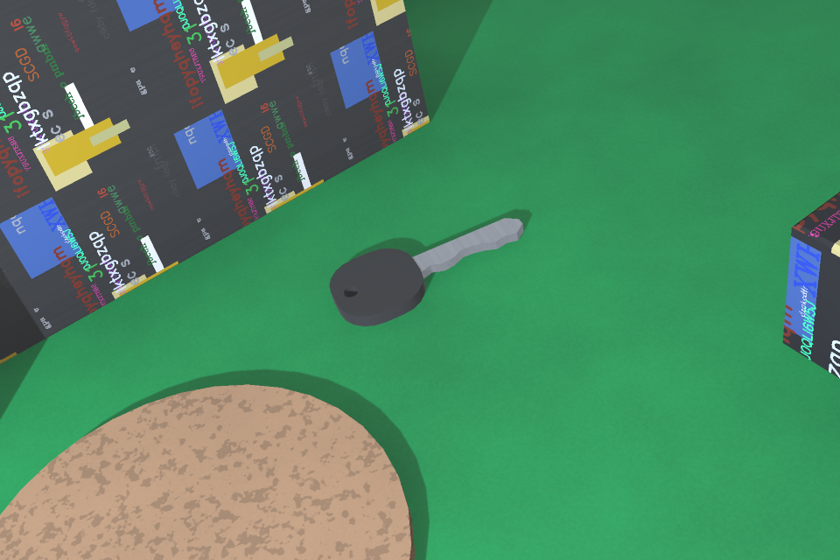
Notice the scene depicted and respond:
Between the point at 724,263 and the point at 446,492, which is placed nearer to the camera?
the point at 446,492

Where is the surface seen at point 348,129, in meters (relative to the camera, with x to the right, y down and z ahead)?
(-0.022, -0.045, 0.307)

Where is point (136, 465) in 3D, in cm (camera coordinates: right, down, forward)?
(-6.6, 4.4, 23.8)

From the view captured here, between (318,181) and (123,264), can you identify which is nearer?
(123,264)

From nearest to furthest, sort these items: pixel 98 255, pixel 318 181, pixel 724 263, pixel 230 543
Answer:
pixel 230 543 → pixel 724 263 → pixel 98 255 → pixel 318 181

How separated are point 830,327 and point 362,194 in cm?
14.1

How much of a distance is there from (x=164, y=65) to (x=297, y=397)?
93 millimetres

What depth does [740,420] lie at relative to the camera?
22.1cm

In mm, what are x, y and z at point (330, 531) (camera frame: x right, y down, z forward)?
(-19, 53, 215)

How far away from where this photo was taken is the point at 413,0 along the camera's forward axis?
38.7 cm

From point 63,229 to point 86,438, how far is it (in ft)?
0.190

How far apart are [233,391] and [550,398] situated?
3.05 inches

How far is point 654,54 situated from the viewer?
32.9cm

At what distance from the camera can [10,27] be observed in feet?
0.776

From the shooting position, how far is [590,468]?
8.62 inches

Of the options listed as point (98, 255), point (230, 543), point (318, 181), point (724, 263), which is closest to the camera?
point (230, 543)

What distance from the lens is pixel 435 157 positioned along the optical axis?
0.311 meters

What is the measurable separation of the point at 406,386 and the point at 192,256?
0.290 feet

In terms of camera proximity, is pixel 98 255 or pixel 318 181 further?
pixel 318 181

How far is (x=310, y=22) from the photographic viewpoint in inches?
11.08

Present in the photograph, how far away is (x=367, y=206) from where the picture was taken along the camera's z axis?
11.82 inches

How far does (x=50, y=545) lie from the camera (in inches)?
8.91

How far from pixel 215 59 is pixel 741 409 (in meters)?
0.159
